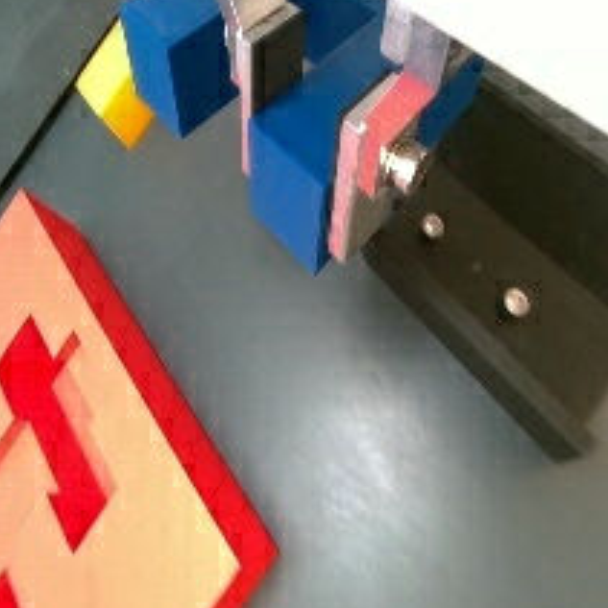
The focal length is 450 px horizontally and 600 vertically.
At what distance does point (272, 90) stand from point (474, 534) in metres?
0.18

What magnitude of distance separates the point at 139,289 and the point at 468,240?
0.686ft

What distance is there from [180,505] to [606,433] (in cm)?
19.5

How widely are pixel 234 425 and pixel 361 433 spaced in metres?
0.07

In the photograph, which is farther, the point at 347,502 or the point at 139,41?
the point at 347,502

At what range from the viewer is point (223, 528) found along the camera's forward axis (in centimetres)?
20.3

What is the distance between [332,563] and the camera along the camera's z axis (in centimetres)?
23.3

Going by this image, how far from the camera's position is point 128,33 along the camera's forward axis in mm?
172

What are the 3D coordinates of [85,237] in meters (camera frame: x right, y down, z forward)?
(-0.165, -0.037, 0.328)

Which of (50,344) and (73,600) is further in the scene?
(50,344)

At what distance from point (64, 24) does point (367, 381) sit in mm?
323

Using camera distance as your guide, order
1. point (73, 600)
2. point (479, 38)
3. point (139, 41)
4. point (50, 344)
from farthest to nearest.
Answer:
point (50, 344) > point (73, 600) > point (139, 41) > point (479, 38)

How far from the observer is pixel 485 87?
0.22m

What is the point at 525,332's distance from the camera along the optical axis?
0.732ft

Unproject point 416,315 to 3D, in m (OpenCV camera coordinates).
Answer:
(0.060, 0.004, 0.246)

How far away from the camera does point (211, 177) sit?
1.002 feet

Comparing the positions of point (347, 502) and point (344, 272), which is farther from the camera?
point (344, 272)

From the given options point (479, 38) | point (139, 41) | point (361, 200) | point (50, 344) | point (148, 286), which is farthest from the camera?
point (148, 286)

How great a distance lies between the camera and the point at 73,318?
24.6 centimetres

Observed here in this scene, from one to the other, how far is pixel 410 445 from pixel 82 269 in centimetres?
21.1

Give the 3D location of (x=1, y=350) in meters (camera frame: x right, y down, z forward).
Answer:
(-0.179, 0.021, 0.257)

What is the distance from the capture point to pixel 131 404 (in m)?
0.22

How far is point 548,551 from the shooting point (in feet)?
0.68
